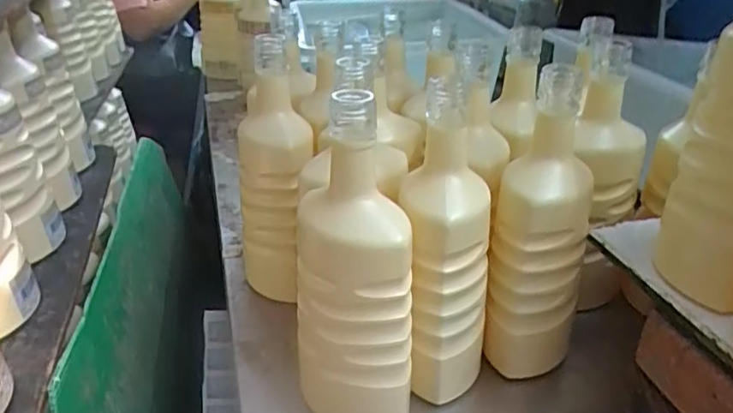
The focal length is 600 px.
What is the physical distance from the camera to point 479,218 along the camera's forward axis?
427mm

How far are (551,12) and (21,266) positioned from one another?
1.793 ft

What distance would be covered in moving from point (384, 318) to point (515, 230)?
12.4 cm

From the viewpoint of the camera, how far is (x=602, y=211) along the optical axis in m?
0.525

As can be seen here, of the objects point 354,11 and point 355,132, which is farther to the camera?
point 354,11

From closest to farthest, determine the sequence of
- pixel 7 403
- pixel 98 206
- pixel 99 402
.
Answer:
pixel 7 403 < pixel 99 402 < pixel 98 206

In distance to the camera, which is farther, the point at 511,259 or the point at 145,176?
the point at 145,176

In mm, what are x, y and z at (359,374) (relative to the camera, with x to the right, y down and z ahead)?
(-5, 121, 430)

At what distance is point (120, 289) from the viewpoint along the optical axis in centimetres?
65.9

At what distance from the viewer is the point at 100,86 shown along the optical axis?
0.892 metres

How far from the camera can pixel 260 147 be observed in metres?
0.522

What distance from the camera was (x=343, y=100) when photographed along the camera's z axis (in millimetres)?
373

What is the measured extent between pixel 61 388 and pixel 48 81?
354 millimetres

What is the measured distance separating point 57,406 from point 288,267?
0.225 metres

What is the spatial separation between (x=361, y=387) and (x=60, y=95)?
50.8cm

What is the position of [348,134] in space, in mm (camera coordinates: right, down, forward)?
(-12, -47, 384)

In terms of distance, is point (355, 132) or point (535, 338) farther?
point (535, 338)

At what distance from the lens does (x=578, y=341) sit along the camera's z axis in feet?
1.855

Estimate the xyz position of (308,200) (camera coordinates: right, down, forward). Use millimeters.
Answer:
(-41, -5, 424)

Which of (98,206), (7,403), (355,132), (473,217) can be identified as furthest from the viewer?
(98,206)

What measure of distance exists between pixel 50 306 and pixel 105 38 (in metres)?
0.417

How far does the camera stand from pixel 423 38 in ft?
2.426

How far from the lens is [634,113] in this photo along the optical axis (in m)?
0.566
